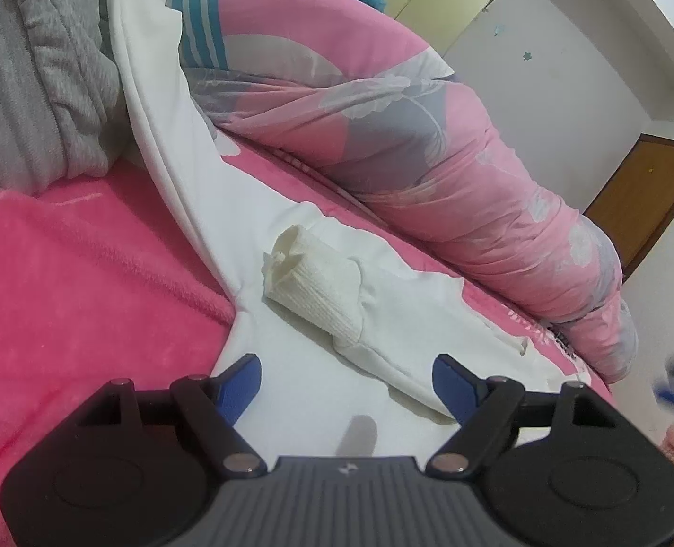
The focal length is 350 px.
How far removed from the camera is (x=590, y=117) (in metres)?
1.999

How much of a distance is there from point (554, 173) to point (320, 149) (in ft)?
8.305

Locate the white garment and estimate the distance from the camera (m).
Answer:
[296, 380], 0.162 m

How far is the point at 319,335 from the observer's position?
19.1 centimetres

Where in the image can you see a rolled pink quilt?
(438, 143)

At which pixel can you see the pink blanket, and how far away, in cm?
(83, 276), 13.6 cm

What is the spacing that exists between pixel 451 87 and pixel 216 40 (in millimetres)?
335

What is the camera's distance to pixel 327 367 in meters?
0.178

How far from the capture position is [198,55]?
0.381 meters

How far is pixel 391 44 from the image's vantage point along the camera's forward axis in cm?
40.6

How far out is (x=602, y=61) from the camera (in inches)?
69.78

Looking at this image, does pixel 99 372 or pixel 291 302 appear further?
pixel 291 302

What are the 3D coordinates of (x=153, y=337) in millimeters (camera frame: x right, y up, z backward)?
(-82, -28, -141)

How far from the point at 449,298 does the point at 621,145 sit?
2938mm

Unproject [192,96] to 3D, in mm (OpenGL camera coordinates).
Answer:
(-194, 238, -403)

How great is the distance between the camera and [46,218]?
14.0cm

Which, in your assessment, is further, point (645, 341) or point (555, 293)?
point (645, 341)

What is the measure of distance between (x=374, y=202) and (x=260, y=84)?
22.7cm

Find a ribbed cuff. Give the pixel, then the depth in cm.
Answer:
(310, 281), 18.2 cm

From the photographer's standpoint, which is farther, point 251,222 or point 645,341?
point 645,341

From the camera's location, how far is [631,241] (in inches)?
65.78
